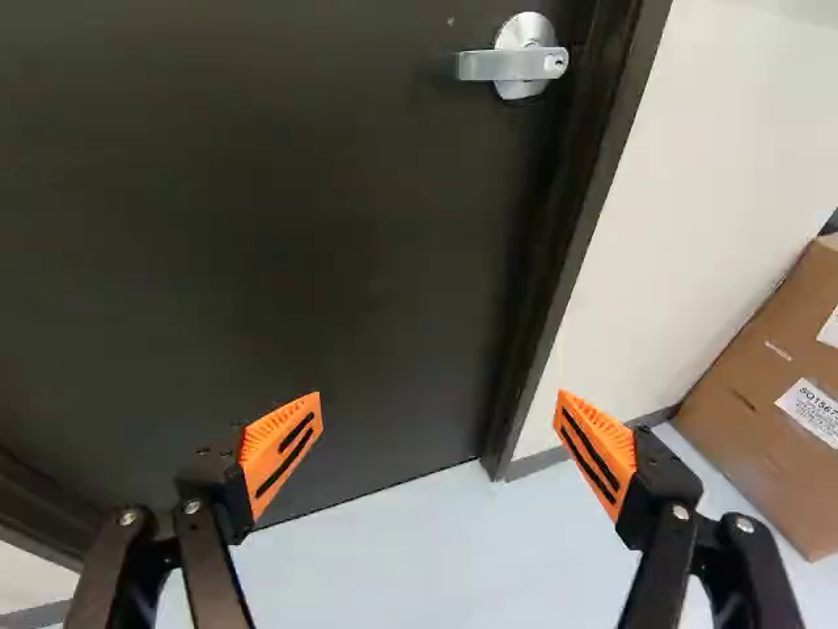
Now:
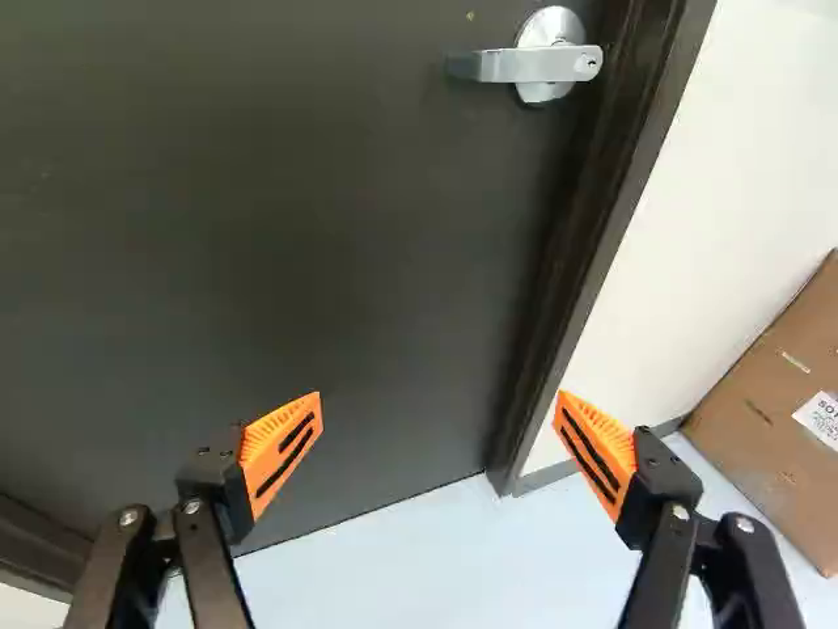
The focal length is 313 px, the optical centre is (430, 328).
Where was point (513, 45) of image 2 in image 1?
[491, 46]
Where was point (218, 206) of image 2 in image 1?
[223, 194]
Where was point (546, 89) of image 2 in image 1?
[522, 87]
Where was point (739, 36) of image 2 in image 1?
[698, 36]
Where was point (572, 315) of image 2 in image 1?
[553, 299]
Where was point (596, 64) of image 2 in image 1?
[563, 64]
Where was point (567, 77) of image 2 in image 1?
[539, 76]
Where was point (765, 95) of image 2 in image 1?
[728, 90]
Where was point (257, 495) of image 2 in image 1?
on the gripper
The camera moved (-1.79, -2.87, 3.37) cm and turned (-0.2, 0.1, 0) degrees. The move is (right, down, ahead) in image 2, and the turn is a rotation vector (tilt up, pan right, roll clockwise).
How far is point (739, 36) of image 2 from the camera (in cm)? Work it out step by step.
Match in image 1: (698, 36)
Lens distortion: too large to triangulate
Depth by eye: about 31.0 cm
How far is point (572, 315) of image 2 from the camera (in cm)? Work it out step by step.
Match in image 1: (553, 299)
Lens distortion: small
Without the rotation = (553, 299) rotated by (0.2, -0.1, 0) degrees = (552, 298)
Parallax in x = 552 - 572 = -20 px
Pixels from centre = 552 - 430 = 122 px
Depth = (focal length * move right - pixels from centre * move ahead) / parallax = (313 * (-1.79) - 122 * 3.37) / (-20) = (-560.27 - 411.14) / (-20) = -971.41 / (-20) = 48.6 cm
